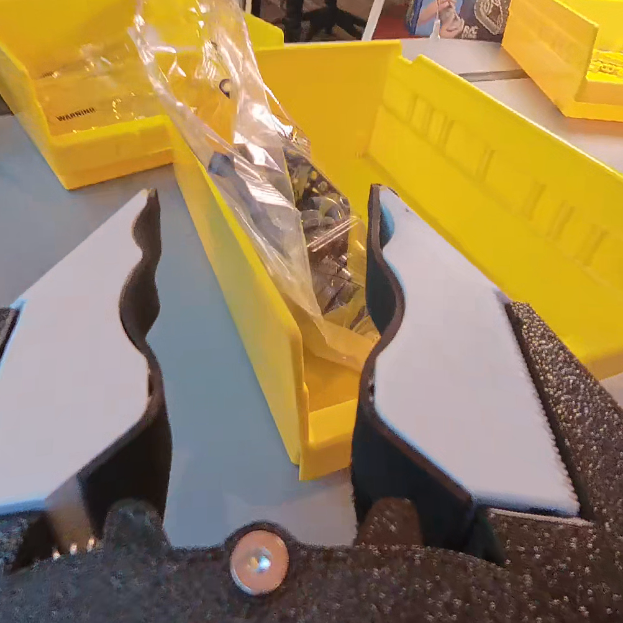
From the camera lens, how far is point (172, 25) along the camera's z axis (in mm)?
180

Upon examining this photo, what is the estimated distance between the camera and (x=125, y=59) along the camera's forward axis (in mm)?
500

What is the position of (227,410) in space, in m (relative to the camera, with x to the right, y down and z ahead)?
(-0.045, 0.048, 0.263)

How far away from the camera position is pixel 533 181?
12.39 inches

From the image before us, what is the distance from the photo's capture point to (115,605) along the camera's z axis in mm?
52

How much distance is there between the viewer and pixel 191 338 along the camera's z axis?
292mm

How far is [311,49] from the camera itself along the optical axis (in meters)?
0.372

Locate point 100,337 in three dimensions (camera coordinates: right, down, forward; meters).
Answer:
(-0.036, 0.004, 0.084)

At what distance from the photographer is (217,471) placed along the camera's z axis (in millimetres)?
241

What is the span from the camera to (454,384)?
8.1cm

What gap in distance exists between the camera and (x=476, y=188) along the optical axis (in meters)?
0.357

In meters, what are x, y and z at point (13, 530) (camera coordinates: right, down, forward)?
(-0.035, 0.025, 0.060)
